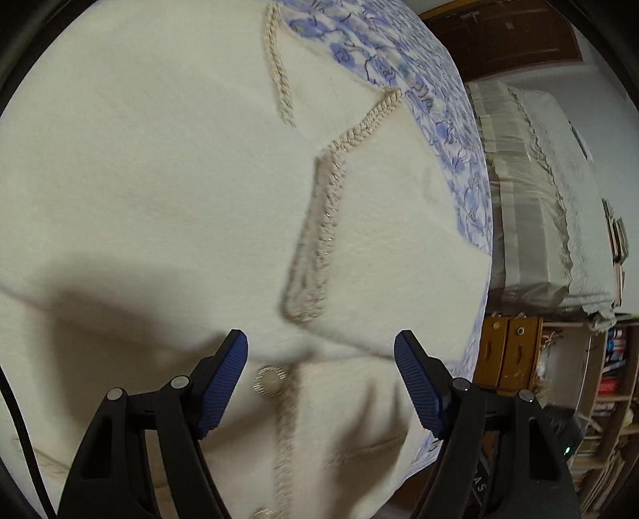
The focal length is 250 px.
range to the spot at pixel 242,168 ... 14 cm
lens-to-spot at pixel 480,125 distance ... 105 cm
measured distance the spot at pixel 237,361 to the spot at pixel 267,236 ... 8 cm
the spot at pixel 267,236 z distance from camera ... 16 cm
the spot at pixel 237,361 camera range ... 10 cm
